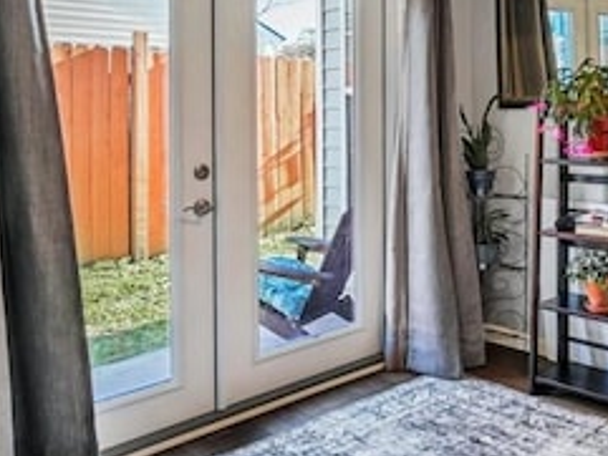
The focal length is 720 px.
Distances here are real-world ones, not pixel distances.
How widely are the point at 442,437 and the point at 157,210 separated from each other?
1.36 meters

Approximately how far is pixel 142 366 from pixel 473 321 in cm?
145

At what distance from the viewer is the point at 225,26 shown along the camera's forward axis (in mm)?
2962

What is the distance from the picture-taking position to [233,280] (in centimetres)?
315

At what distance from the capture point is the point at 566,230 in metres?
3.02

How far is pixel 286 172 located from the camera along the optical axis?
3251 mm

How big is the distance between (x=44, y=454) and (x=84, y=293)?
0.54 metres

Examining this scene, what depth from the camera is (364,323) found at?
3.59 meters

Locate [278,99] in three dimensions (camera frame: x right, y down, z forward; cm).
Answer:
(-9, -56, 318)

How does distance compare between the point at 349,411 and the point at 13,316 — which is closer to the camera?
the point at 13,316

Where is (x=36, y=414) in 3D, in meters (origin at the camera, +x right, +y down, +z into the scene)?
(-0.75, 0.54, 2.57)

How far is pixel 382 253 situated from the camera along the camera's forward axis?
3587 mm

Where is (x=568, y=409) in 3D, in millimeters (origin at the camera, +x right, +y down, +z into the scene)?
(1088, 749, 2914)

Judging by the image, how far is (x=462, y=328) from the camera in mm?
3497

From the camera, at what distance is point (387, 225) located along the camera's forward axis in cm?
355

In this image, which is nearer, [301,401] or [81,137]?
[81,137]

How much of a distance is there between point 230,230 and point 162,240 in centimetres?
26

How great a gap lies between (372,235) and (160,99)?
119 centimetres

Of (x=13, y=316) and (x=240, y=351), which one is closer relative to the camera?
(x=13, y=316)

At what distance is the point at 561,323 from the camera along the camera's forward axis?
3174 mm

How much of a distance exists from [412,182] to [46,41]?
1601mm
